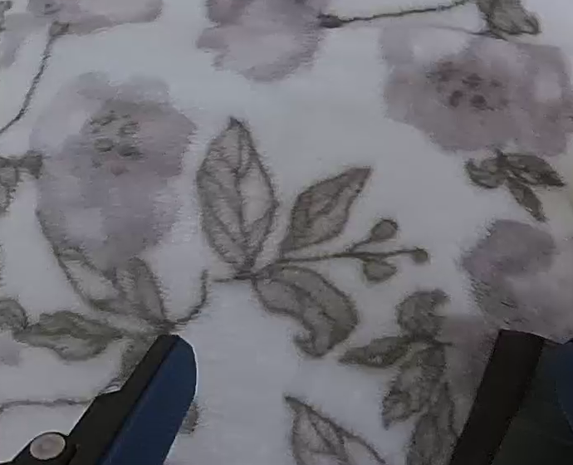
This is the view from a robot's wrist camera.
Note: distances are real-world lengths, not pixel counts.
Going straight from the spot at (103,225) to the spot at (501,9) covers 0.17 m.
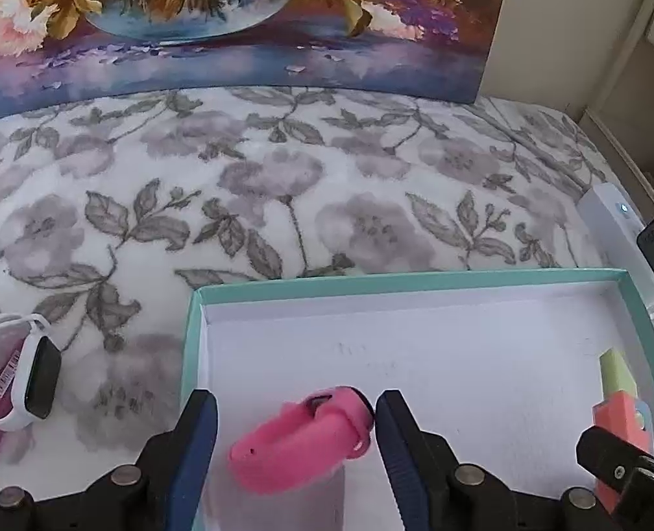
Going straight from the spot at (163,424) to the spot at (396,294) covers 0.13 m.
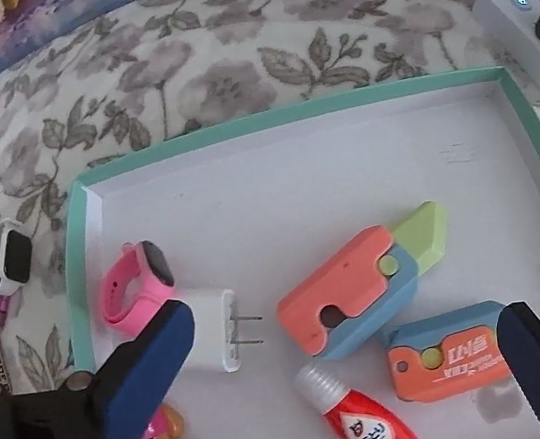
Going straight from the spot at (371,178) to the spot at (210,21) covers 0.20 m.
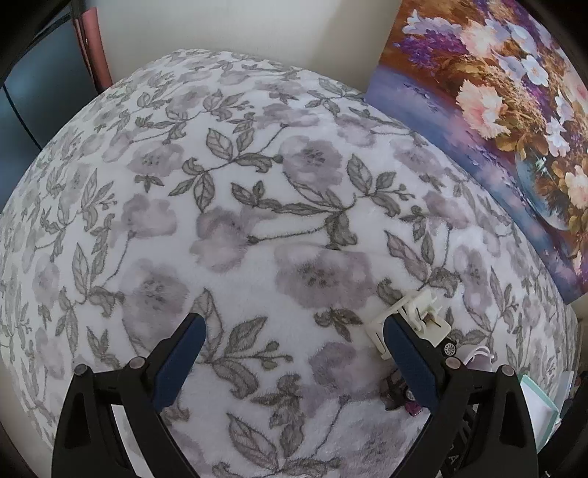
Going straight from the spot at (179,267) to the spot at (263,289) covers 0.07 m.
